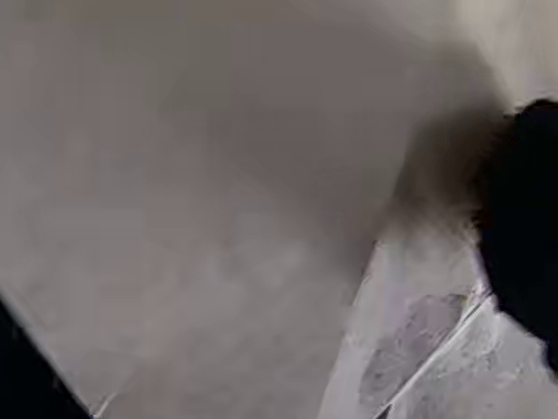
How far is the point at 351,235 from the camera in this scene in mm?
100

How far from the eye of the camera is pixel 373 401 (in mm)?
103

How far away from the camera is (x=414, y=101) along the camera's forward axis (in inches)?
3.98

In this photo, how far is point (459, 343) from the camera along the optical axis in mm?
106

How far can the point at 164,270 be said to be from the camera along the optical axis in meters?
0.096

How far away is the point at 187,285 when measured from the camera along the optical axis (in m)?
0.096

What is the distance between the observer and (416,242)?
0.101m

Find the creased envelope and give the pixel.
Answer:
(205, 113)

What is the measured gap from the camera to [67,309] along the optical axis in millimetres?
93
